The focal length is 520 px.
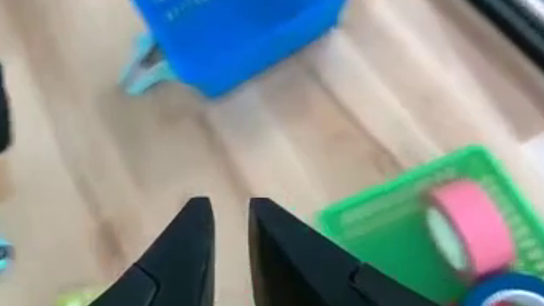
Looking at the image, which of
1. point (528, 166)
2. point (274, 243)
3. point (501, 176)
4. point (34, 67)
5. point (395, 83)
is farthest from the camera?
point (34, 67)

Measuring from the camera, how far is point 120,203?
408 mm

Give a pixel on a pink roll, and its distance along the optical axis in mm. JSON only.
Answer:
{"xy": [468, 228], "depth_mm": 314}

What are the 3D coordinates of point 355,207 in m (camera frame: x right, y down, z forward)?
(0.050, 0.034, 0.334)

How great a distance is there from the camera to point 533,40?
414 mm

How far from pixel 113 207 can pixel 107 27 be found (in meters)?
0.184

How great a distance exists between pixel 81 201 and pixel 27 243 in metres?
0.055

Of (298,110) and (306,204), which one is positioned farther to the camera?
(298,110)

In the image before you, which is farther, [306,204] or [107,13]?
[107,13]

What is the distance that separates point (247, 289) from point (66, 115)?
224mm

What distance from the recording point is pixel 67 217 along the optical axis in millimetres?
407

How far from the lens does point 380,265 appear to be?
0.367m

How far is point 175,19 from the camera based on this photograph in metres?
0.463

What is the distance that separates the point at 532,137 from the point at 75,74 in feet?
1.238

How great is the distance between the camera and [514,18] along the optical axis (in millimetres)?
424

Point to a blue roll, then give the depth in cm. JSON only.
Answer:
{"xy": [516, 300], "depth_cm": 30.9}

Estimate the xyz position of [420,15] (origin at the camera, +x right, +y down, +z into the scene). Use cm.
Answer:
(12.1, -11.5, 45.0)

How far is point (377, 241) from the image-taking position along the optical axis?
0.371 metres

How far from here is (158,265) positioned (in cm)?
7.4
